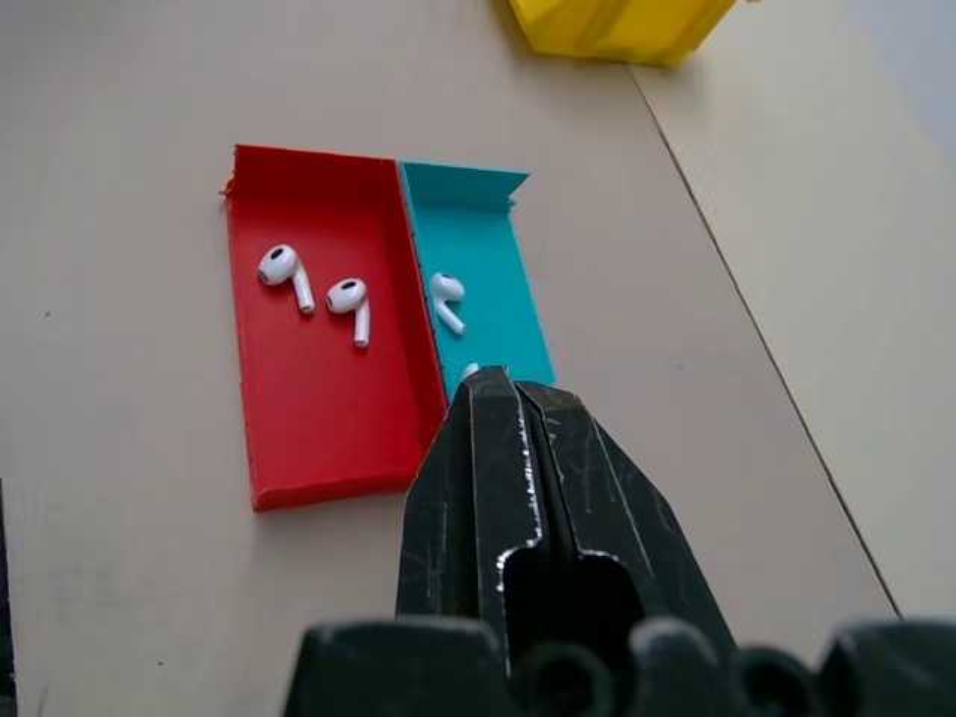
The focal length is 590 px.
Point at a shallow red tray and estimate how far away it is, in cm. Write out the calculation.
Location: (344, 418)
Edges: (238, 329), (426, 312)
Size in the image = √((426 − 238)² + (329 − 312)²) = 189 px
Physical size ≈ 7.9 cm
Depth = focal length × physical size / size in the image = 590 × 7.9 / 189 = 24.7 cm
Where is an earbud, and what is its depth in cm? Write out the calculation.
Location: (280, 265)
Edges: (265, 255), (310, 289)
Size in the image = √((310 − 265)² + (289 − 255)²) = 56 px
Physical size ≈ 2.3 cm
Depth = focal length × physical size / size in the image = 590 × 2.3 / 56 = 24.2 cm
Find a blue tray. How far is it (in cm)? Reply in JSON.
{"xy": [459, 205], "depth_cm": 31.4}
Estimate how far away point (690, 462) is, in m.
0.304
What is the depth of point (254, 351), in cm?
24.1
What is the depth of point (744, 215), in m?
0.413
